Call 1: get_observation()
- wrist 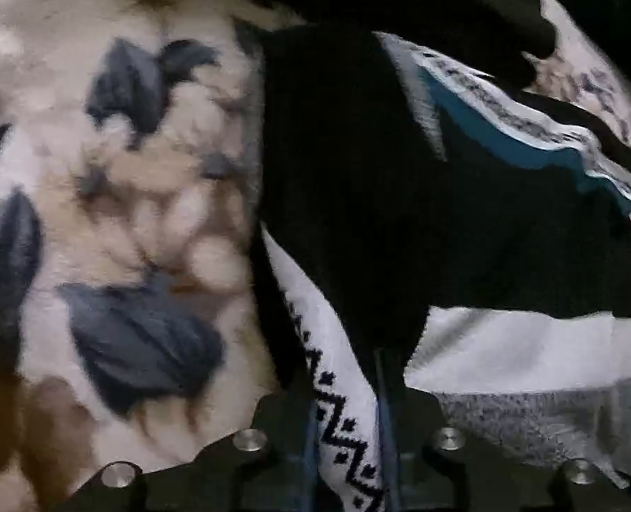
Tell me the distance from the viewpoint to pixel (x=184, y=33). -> 13.8 cm.
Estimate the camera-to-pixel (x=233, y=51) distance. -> The camera is 14.5 cm from pixel (x=233, y=51).
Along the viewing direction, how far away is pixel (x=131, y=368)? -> 10.8 cm or so.
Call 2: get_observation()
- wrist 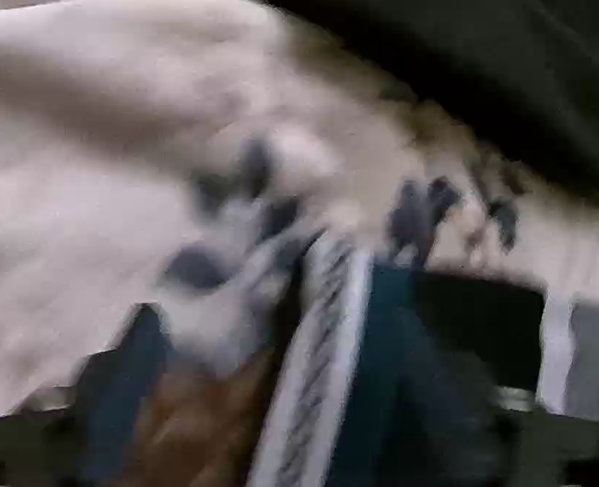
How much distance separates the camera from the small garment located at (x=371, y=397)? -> That's 13.8 cm.
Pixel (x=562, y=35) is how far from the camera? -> It's about 24.3 cm away.
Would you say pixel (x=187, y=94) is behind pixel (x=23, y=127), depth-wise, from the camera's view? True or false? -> True
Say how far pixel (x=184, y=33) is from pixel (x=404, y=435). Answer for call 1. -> Approximately 14.7 cm.
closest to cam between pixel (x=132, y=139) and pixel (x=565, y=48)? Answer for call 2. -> Pixel (x=132, y=139) sits closer.
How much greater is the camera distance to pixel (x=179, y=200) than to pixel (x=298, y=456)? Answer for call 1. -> That's about 4.5 cm.
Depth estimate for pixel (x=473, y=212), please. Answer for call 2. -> That's 22.6 cm.
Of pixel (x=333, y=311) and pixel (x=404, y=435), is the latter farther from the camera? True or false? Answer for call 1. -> False
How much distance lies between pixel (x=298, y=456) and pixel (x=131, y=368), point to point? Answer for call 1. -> About 5.5 cm apart.
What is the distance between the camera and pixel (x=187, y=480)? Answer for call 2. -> The depth is 14.7 cm.
